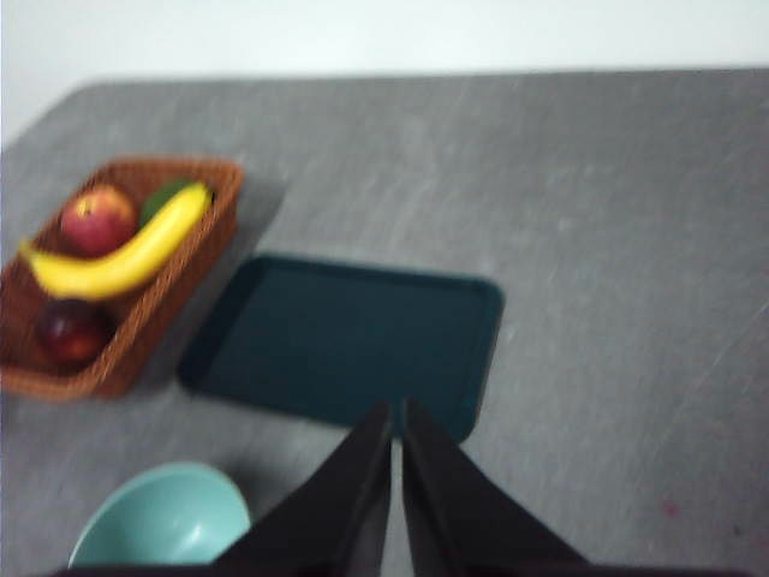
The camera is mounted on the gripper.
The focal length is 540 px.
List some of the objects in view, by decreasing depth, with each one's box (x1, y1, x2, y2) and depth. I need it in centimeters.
1. green avocado: [139, 179, 193, 228], 55.8 cm
2. red apple: [60, 184, 138, 257], 53.9 cm
3. yellow banana: [19, 183, 211, 301], 51.6 cm
4. dark green tray: [178, 256, 503, 440], 47.7 cm
5. red apple: [35, 299, 114, 365], 47.1 cm
6. brown wicker basket: [0, 157, 243, 401], 45.6 cm
7. teal bowl: [70, 463, 250, 566], 38.9 cm

